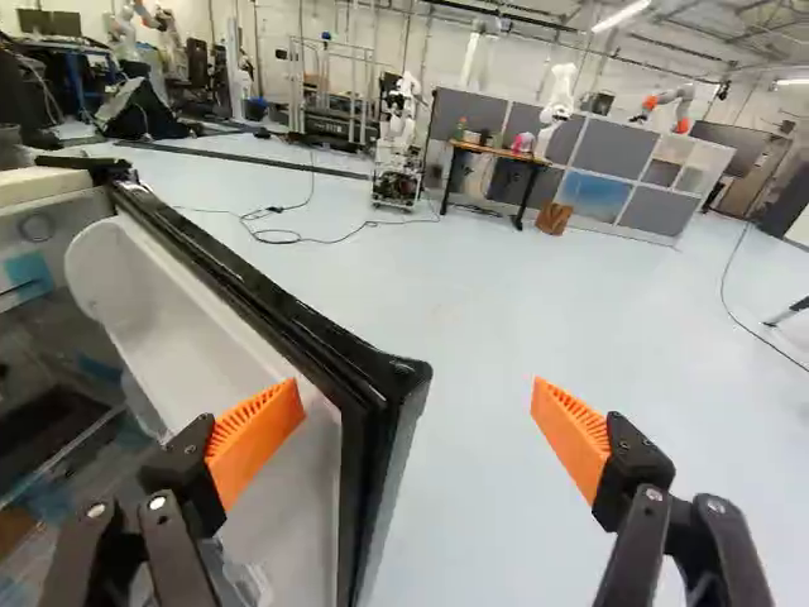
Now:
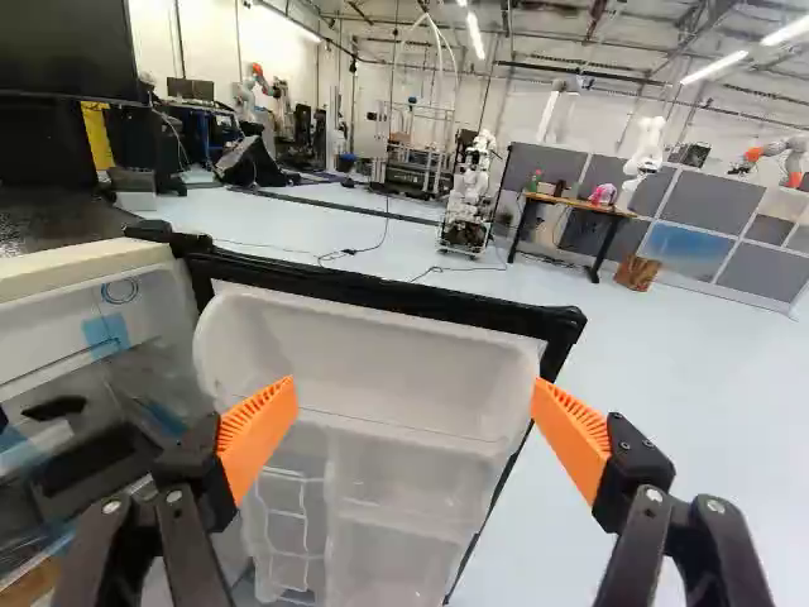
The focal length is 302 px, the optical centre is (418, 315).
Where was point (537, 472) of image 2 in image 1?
[473, 390]
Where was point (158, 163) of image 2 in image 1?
[23, 117]
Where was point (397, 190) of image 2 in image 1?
[320, 141]
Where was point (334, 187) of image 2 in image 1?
[246, 138]
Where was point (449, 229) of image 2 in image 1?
[380, 182]
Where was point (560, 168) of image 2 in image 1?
[484, 116]
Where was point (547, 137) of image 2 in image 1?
[471, 82]
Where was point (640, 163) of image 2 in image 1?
[553, 111]
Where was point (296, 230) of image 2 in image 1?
[208, 189]
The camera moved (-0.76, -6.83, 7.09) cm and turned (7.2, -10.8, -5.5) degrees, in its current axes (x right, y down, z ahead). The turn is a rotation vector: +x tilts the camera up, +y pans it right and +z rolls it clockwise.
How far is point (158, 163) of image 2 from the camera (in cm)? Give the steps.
In image 1: (23, 117)
Lens distortion: too large to triangulate
Estimated depth ~ 337.6 cm
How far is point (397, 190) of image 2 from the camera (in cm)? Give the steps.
In image 1: (320, 141)
Lens distortion: small
Without the rotation = (320, 141) rotated by (-7.2, 10.8, 5.5) degrees = (397, 188)
Parallax in y = 188 - 190 = -2 px, too small to triangulate
Estimated depth ~ 661.8 cm
